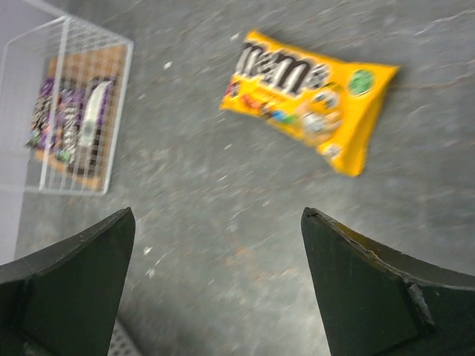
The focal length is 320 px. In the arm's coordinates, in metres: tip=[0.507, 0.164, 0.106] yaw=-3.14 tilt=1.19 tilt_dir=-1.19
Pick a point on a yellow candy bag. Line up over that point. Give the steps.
Yellow candy bag: at (312, 93)
Where the gripper would land: (310, 219)
Error right in the image ≈ 0.017 m
Error up in the image ≈ 0.077 m
Image right, in the arm's axes = (cos(yaw), sin(yaw)) = (cos(-3.14), sin(-3.14)) = (-1.000, -0.002)
Image up, in the arm's axes = (-sin(yaw), cos(yaw)) = (0.002, -1.000)
Move = error right × image right + error up × image up = 0.017 × (-1.000, -0.002) + 0.077 × (0.002, -1.000) = (-0.017, -0.077) m
Goal = tip + move = (0.507, 0.164) + (-0.017, -0.077) = (0.490, 0.087) m
Distance to move = √((-0.017)² + (-0.077)²) = 0.079 m
Lined up already (within 0.02 m)? 0.079 ≥ 0.02, so no
